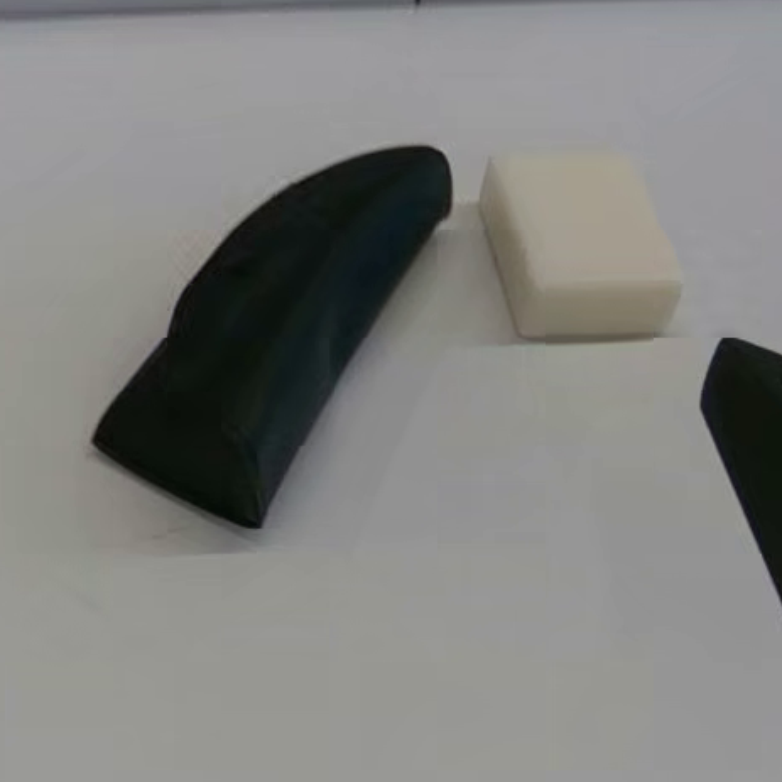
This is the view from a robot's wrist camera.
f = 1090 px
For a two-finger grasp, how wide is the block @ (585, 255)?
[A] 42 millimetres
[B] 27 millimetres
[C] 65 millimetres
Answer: C
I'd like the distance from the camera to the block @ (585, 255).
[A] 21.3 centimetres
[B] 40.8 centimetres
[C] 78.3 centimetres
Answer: B
